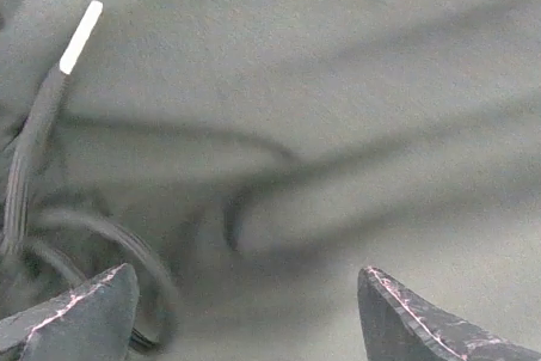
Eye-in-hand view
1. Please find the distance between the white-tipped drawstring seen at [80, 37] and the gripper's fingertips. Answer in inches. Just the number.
4.1
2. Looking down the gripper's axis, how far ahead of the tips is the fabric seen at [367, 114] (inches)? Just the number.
3.0
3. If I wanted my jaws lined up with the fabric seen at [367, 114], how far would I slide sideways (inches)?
right 1.9
